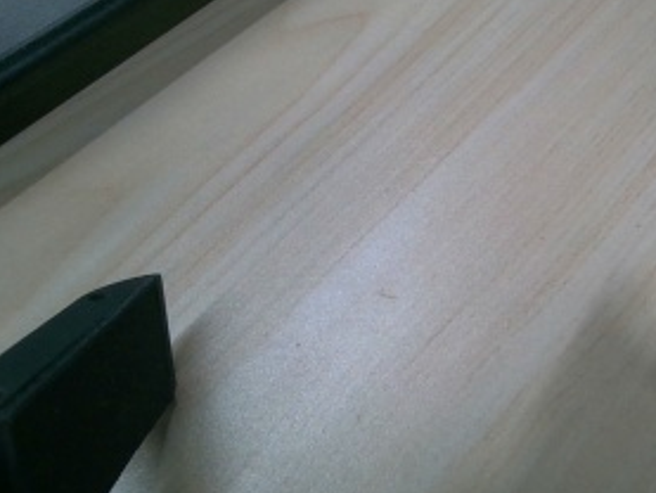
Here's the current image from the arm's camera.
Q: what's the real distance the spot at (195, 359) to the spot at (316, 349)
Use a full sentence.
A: A string stretched from the spot at (195, 359) to the spot at (316, 349) would measure 2.5 centimetres.
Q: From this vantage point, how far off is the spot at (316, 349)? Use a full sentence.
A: Relative to the camera, the spot at (316, 349) sits at a depth of 11.4 centimetres.
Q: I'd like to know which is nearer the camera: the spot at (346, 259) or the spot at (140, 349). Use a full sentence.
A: Of the spot at (346, 259) and the spot at (140, 349), the lower depth value goes to the spot at (140, 349).
